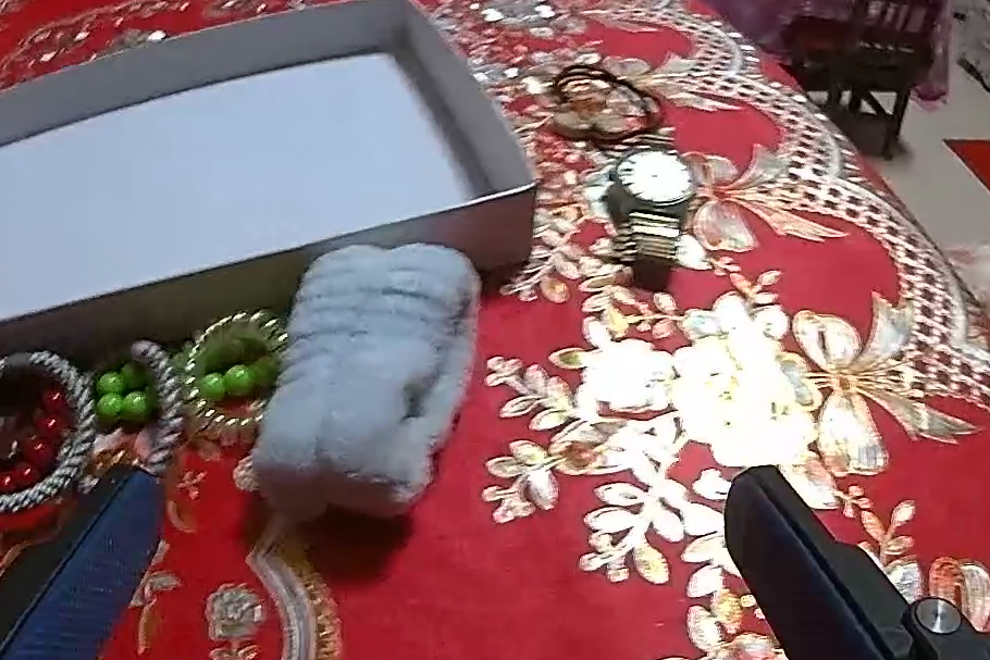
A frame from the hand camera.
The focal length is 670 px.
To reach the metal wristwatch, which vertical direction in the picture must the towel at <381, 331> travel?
Up.
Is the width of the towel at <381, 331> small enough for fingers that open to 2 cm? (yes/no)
No.
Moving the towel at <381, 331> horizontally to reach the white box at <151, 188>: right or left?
Left.
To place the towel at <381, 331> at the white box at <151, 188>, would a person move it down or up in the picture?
Up.
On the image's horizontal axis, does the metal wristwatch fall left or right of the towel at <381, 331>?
Right.
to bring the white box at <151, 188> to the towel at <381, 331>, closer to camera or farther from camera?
Closer.
